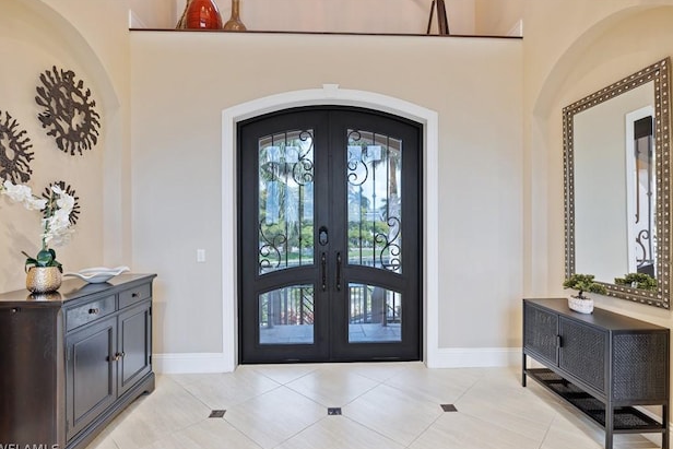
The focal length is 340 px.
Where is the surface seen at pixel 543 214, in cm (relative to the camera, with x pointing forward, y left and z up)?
(343, -205, 10)

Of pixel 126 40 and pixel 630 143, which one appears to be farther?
pixel 126 40

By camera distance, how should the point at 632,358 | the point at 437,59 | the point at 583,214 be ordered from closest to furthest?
the point at 632,358, the point at 583,214, the point at 437,59

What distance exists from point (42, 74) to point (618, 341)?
4.33 m

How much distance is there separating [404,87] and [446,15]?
1309mm

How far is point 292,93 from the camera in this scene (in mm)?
3372

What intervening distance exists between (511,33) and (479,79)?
704mm

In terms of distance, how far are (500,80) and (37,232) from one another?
13.9 feet

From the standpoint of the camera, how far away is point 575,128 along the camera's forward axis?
300 centimetres

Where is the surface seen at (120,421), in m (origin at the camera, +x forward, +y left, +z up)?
(2.48, 1.58, -1.44)

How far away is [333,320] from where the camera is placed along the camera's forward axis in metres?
3.63

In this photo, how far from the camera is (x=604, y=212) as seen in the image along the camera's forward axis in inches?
106

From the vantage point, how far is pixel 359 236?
364 cm

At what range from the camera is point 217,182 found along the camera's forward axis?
10.9ft

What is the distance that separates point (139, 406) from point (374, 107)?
3376mm

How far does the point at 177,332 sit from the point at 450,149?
3267 millimetres

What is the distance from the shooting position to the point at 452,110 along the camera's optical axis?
3.48m

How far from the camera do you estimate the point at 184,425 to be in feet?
7.99

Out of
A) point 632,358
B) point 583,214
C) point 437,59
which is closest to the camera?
point 632,358

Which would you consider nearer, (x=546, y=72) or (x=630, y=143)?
(x=630, y=143)

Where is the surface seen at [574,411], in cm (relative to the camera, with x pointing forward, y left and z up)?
(262, -181, -142)

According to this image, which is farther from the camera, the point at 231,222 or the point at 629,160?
the point at 231,222

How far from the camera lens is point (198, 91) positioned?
11.0 ft
